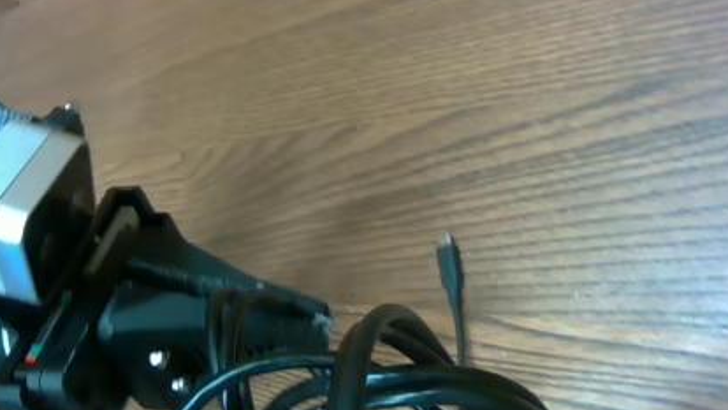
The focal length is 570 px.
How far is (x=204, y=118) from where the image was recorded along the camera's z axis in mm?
484

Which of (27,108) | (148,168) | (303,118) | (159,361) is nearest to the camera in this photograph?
(159,361)

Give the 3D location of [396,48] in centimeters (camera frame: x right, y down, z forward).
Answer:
(2.1, -10.2, 37.9)

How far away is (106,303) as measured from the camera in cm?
20.1

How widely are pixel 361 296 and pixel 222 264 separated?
146mm

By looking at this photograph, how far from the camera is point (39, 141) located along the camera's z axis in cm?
17.2

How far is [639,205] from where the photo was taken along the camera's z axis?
27.2cm

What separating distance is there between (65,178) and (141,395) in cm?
9.7

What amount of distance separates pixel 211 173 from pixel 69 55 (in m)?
0.336

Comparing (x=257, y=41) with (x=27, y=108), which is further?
(x=27, y=108)

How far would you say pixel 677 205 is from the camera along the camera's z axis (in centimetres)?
26.2

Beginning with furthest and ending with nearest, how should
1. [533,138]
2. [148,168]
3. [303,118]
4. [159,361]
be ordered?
[148,168]
[303,118]
[533,138]
[159,361]

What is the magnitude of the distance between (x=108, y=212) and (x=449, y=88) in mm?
207

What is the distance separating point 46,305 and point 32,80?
627 mm

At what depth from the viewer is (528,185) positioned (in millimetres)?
305

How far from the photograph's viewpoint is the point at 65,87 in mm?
654

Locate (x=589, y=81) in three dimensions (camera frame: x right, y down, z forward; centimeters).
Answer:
(11.6, -6.3, 29.9)

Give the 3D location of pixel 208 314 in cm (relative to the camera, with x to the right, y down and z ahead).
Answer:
(-5.5, 3.9, 19.8)

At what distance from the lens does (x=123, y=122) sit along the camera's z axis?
0.560 meters

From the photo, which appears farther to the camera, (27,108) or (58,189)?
(27,108)

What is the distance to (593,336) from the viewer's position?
0.885 ft

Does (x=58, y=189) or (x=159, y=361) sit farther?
(x=159, y=361)

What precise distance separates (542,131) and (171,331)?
21.3cm
